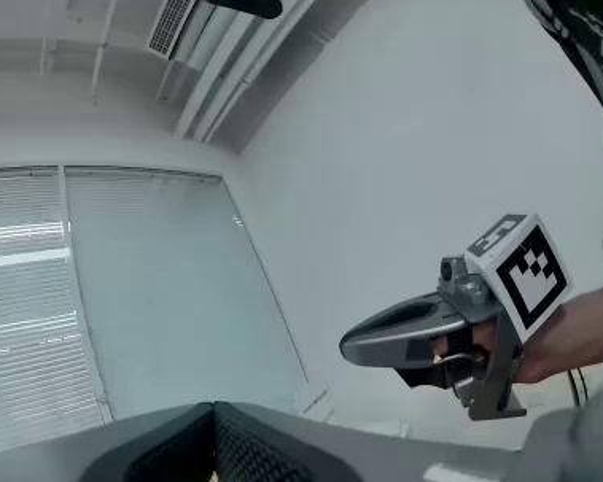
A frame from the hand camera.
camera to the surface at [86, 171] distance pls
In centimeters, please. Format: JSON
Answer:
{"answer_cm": 93.1}
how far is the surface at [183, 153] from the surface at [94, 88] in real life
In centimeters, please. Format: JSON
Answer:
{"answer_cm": 76.6}
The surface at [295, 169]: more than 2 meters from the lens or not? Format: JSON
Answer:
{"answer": false}
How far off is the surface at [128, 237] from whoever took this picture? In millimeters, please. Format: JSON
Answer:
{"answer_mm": 949}
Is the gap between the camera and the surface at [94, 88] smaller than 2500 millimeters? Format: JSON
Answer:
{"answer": true}
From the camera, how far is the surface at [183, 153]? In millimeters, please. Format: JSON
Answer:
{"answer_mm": 1520}
